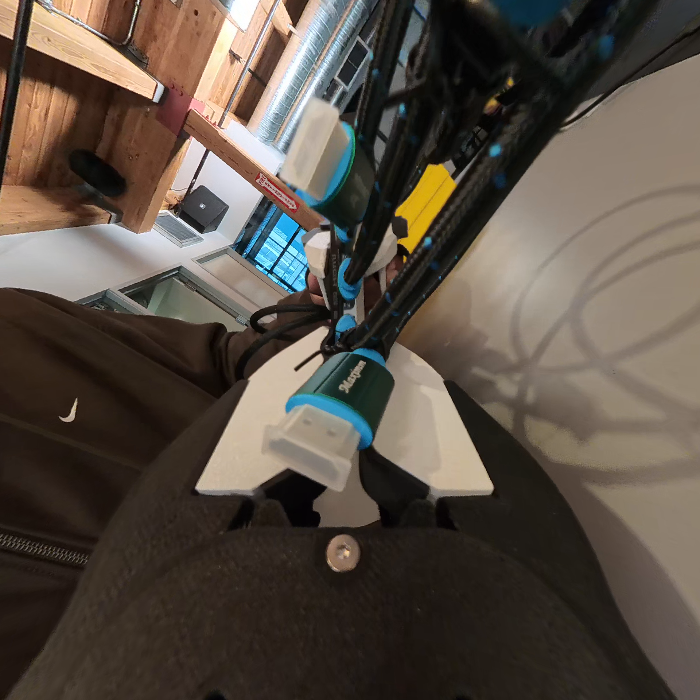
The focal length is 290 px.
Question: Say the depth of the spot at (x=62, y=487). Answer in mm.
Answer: 226

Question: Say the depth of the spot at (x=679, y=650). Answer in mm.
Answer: 81

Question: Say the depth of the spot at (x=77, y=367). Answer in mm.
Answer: 291

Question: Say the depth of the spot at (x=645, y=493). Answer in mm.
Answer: 105

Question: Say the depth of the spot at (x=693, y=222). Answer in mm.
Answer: 152

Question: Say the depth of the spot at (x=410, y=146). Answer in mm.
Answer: 68

